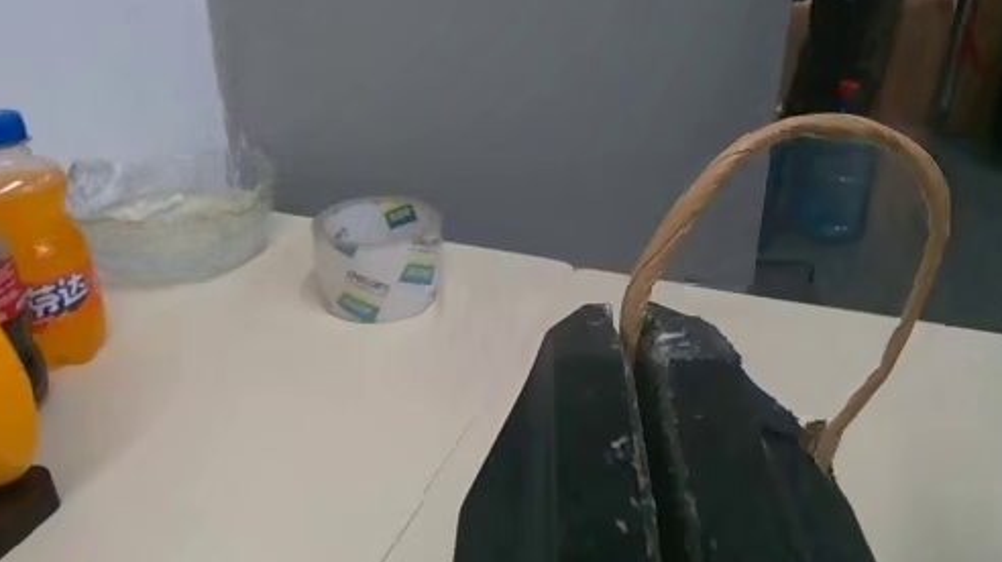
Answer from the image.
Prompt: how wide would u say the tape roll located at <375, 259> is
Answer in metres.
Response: 0.086 m

